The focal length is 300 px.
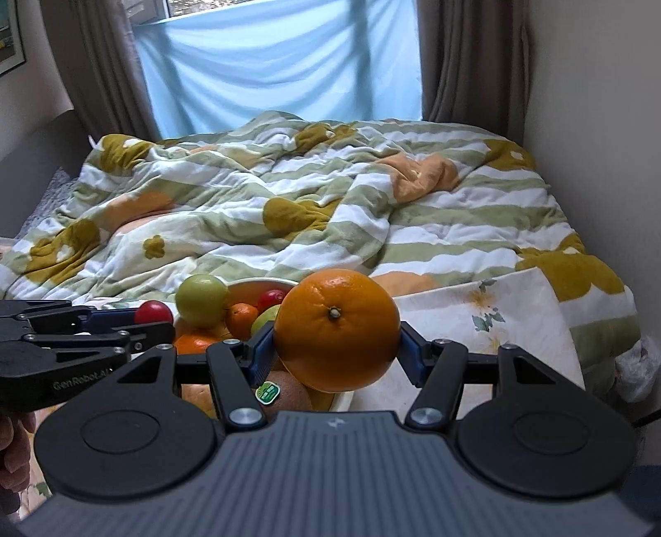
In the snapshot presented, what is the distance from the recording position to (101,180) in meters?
0.828

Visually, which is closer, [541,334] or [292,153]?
[541,334]

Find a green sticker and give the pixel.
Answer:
(268,393)

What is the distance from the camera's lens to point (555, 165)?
0.815 meters

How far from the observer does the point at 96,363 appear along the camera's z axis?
0.344 ft

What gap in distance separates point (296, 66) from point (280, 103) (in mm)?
191

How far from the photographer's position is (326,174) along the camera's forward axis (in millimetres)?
834

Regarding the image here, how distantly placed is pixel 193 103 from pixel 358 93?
2.579 feet

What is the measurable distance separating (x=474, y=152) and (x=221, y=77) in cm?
111.5

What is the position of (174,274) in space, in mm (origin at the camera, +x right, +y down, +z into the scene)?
(-357, 45, 623)

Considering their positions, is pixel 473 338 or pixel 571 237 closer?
pixel 473 338

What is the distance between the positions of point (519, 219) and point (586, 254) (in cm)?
19.7

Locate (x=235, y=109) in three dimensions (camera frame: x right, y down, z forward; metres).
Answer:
(-0.461, -0.677, 1.278)

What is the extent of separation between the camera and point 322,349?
11.0 cm

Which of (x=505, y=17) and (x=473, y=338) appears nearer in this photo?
(x=473, y=338)

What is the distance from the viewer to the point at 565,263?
41.1 centimetres

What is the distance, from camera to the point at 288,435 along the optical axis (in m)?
0.051

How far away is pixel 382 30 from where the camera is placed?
102.1 centimetres
